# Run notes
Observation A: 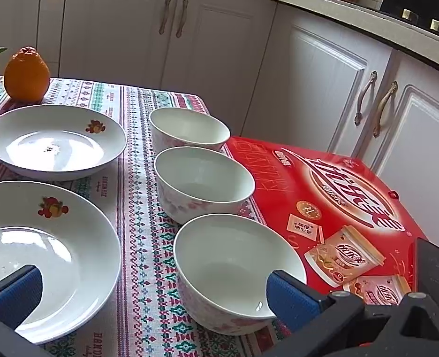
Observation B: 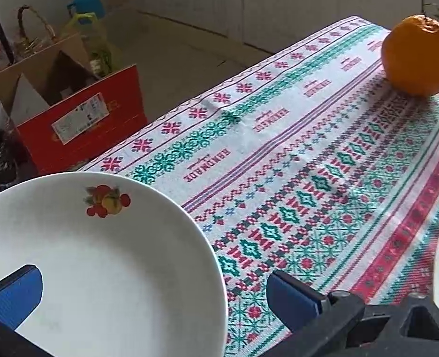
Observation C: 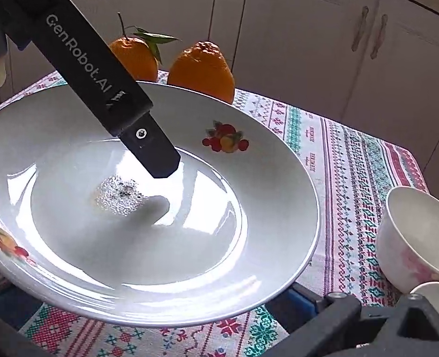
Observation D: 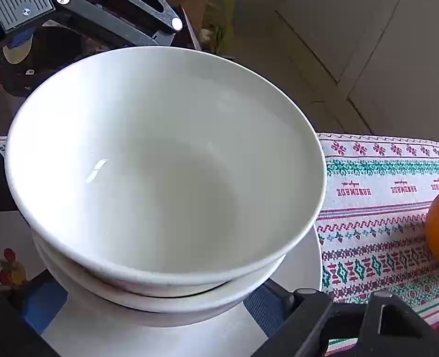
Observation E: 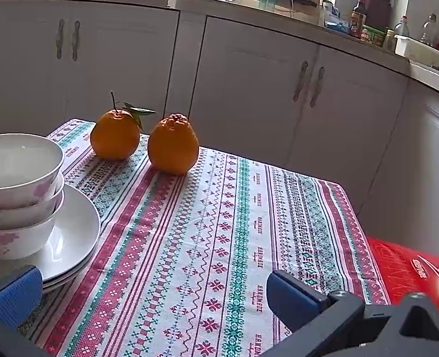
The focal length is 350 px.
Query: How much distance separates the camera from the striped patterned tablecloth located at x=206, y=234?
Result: ~444 mm
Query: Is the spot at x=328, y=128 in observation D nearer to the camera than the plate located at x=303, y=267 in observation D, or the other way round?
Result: the plate located at x=303, y=267 in observation D
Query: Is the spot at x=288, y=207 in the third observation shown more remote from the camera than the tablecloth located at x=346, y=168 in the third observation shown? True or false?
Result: false
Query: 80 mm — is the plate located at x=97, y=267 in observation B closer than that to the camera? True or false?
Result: false
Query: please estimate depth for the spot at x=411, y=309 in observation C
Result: ~82 mm
